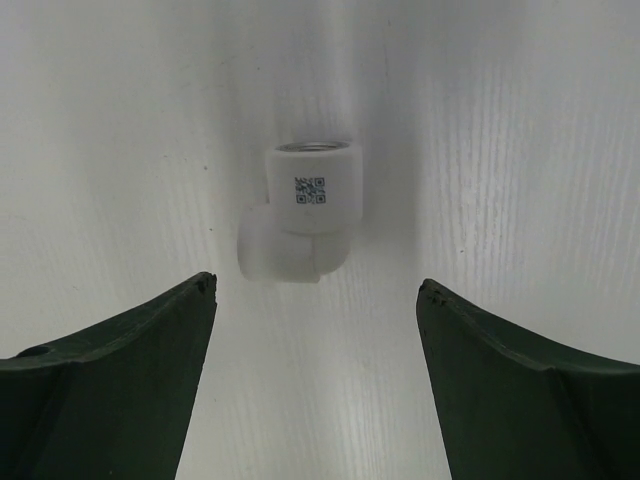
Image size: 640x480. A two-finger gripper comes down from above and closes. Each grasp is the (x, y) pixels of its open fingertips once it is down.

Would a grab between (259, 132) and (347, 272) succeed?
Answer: Yes

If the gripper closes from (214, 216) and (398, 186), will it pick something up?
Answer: Yes

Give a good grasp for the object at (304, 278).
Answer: [[224, 206], [387, 208]]

